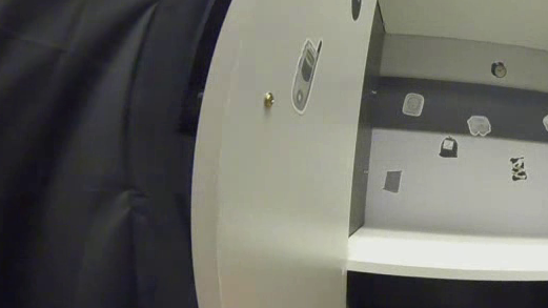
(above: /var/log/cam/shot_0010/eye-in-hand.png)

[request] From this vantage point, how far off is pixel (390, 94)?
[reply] The distance between the lens and pixel (390, 94) is 577 millimeters.
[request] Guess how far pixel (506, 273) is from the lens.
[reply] The distance between the lens and pixel (506, 273) is 272 millimeters.
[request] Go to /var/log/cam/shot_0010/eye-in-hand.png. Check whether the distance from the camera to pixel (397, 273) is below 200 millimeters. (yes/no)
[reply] no
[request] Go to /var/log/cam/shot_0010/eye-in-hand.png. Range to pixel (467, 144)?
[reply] The distance from the camera to pixel (467, 144) comes out to 518 millimeters.
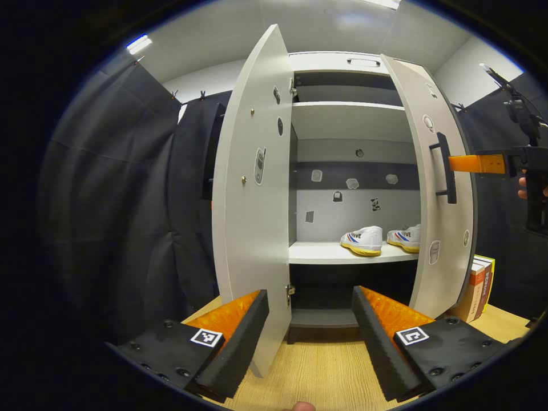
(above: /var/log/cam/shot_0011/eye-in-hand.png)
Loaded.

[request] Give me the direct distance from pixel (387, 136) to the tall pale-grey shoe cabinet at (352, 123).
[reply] Measured in 3D, the distance from pixel (387, 136) to the tall pale-grey shoe cabinet at (352, 123) is 179 millimeters.
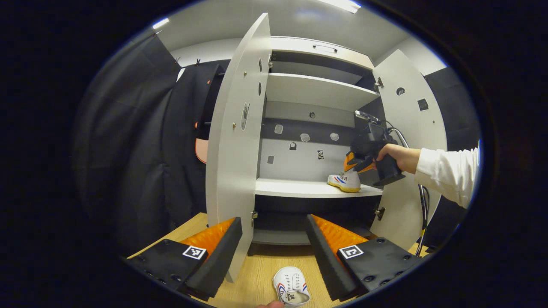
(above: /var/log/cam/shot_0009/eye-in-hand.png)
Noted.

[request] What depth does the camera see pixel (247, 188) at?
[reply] The range from the camera to pixel (247, 188) is 256 millimeters.
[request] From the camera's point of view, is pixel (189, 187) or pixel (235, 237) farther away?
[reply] Comparing pixel (189, 187) and pixel (235, 237), the more distant object is pixel (189, 187).
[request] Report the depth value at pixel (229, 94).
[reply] The z-distance from the camera to pixel (229, 94) is 133 millimeters.
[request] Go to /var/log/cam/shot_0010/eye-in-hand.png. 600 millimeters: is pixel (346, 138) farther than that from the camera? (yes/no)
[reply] no
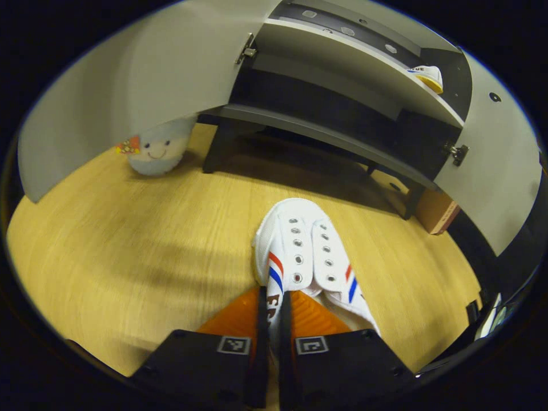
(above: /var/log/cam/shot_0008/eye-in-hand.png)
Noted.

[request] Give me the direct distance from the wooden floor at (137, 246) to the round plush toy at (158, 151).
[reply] The distance of the wooden floor at (137, 246) from the round plush toy at (158, 151) is about 155 millimeters.
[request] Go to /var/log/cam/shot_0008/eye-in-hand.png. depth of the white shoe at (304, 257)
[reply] The scene depth at the white shoe at (304, 257) is 155 millimeters.
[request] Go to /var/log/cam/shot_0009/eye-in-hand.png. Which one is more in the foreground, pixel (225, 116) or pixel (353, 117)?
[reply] Looking at pixel (225, 116) and pixel (353, 117), the camera sits closer to pixel (225, 116).
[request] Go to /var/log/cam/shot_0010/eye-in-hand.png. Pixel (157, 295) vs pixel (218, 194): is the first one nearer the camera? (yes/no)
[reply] no
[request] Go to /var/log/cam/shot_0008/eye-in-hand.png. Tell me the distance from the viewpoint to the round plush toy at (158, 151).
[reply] The distance from the camera to the round plush toy at (158, 151) comes out to 218 millimeters.
